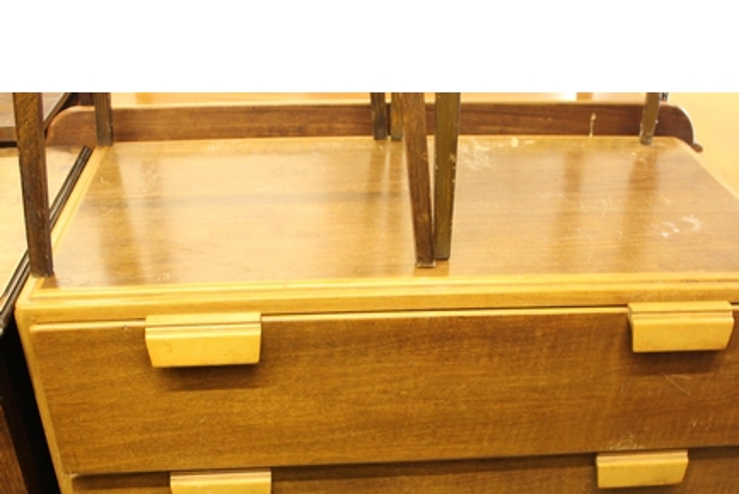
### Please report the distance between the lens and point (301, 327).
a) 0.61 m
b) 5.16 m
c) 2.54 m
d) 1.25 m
d) 1.25 m

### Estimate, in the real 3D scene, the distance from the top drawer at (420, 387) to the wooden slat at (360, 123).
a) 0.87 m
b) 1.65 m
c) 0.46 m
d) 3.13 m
c) 0.46 m

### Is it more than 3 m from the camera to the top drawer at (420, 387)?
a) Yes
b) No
b) No

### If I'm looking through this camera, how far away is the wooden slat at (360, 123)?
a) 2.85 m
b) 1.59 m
b) 1.59 m

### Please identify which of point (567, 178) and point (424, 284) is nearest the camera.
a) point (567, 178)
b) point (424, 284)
b) point (424, 284)

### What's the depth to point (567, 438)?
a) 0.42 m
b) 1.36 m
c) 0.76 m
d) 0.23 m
b) 1.36 m

